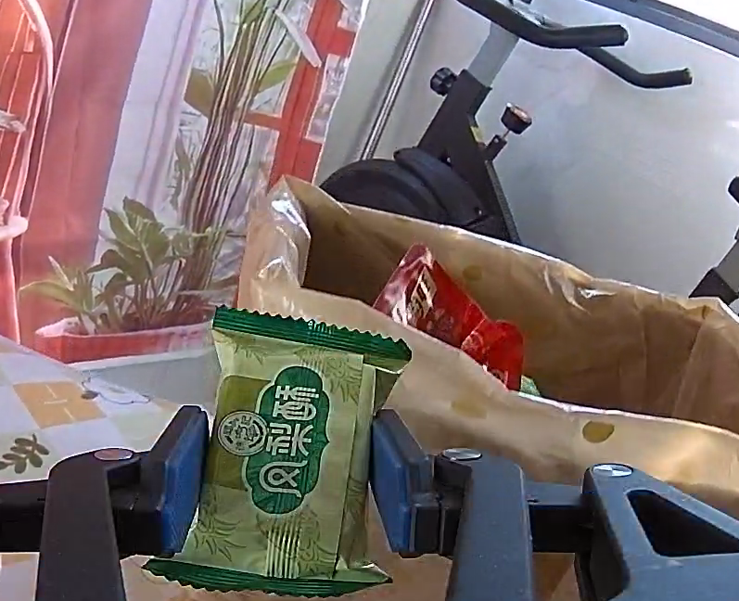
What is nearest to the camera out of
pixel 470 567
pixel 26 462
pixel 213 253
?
pixel 470 567

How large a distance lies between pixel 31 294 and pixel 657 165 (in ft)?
3.749

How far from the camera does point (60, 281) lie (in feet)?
2.922

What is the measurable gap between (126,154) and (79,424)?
1.677ft

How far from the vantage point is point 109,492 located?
0.090 meters

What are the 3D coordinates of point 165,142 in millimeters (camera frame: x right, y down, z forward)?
(-278, -217, 910)

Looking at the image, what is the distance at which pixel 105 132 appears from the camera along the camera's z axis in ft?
2.727

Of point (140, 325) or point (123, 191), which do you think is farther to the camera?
point (140, 325)

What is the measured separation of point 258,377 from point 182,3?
2.656 ft

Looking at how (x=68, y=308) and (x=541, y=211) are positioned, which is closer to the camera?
(x=68, y=308)

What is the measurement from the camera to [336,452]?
13.3cm

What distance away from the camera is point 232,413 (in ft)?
0.439

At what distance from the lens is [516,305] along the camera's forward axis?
16.10 inches

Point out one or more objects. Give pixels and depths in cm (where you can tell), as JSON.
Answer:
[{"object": "red snack packet", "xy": [451, 315]}, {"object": "green snack packet", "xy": [288, 450], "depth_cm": 13.2}, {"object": "tan plastic-lined bag", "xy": [622, 376], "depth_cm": 43.2}]

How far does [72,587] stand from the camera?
65 millimetres

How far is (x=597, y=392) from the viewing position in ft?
1.418

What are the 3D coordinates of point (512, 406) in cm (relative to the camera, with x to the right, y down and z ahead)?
(4.6, 3.4, 21.6)

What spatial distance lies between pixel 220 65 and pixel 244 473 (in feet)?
2.876
